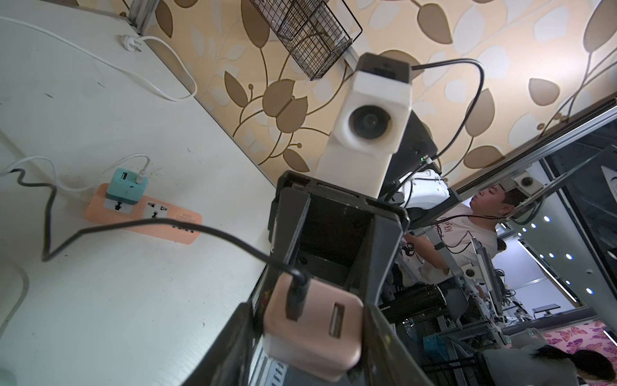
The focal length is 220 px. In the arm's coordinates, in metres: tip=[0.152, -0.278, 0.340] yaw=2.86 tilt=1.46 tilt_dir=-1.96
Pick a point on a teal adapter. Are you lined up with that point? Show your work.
Teal adapter: pixel (127, 187)
Where the gripper would land if it went straight down: below the picture
Gap right in the picture ≈ -0.129 m
Gap up in the picture ≈ 0.213 m
Picture right, in the arm's axes = (cos(yaw), sin(yaw)) = (cos(2.86), sin(2.86)) = (-0.961, 0.278)
Picture up, in the arm's axes = (-sin(yaw), cos(yaw)) = (-0.278, -0.961)
Move = gap right * picture right + gap up * picture up = -0.129 * (-0.961, 0.278) + 0.213 * (-0.278, -0.961) = (0.065, -0.241) m
Goal = tip + move = (0.152, -0.278) + (0.065, -0.241) = (0.217, -0.519) m
Distance to move = sqrt(0.065^2 + (-0.241)^2) = 0.250 m
Lined up (within 0.02 m)? 0.250 >= 0.02, so no
